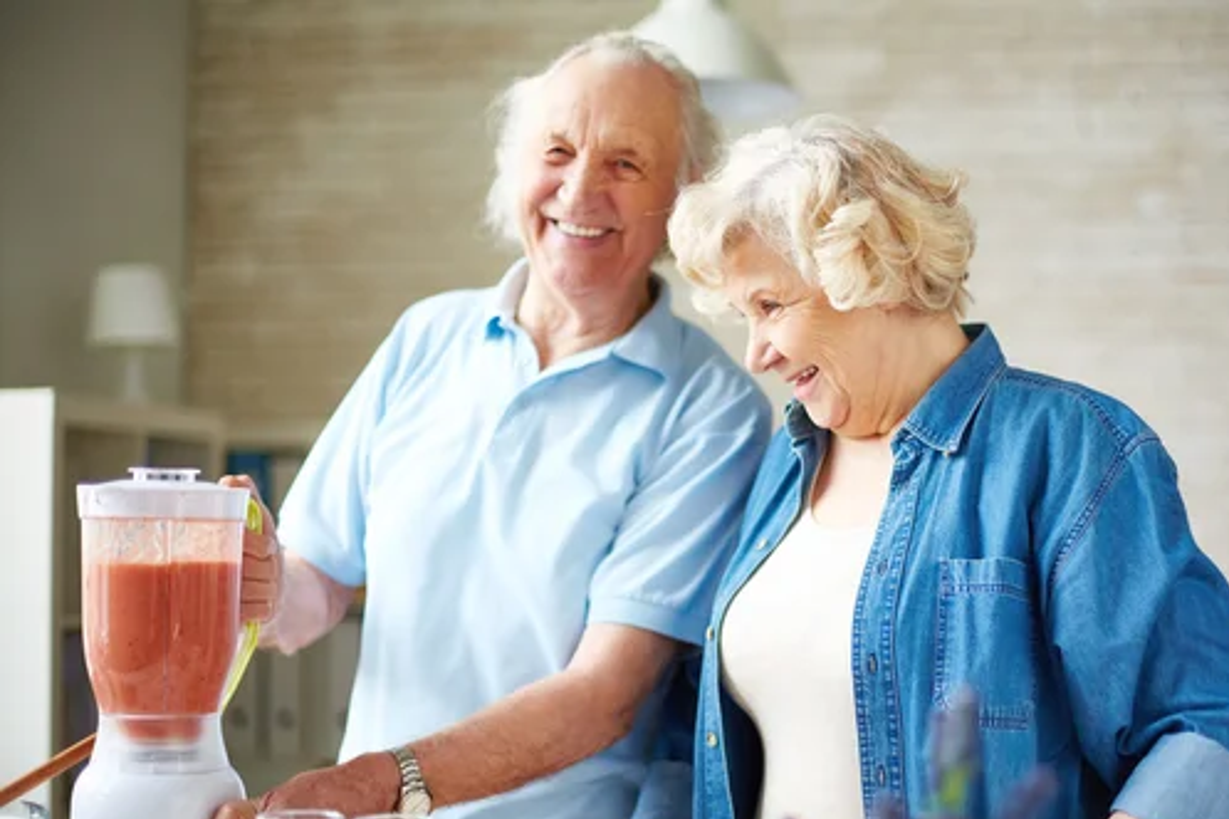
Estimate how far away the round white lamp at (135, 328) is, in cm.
459.0
